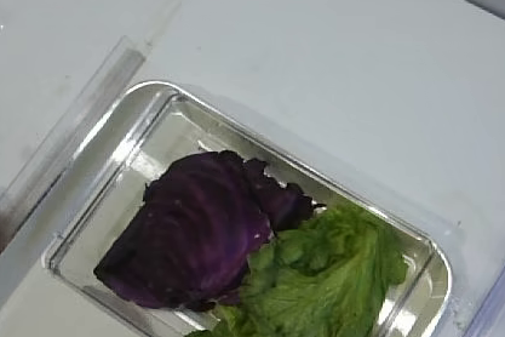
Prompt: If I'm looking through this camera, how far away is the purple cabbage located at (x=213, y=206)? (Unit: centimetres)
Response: 35.8 centimetres

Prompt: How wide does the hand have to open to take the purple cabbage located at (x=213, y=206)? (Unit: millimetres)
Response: 119 millimetres

